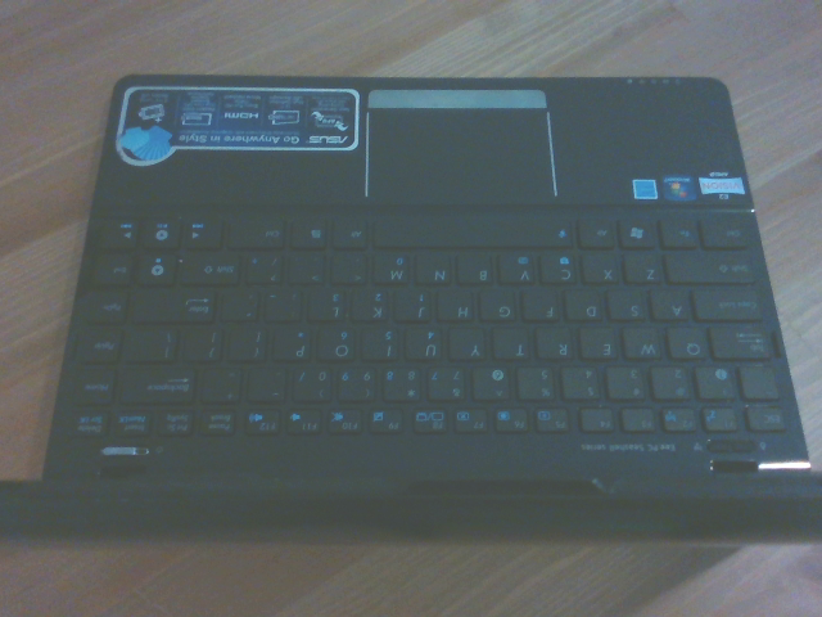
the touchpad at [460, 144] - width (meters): 0.087
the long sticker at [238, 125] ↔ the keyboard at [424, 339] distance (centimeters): 13.7
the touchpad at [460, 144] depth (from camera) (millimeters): 367
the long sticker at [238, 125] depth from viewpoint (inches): 14.4
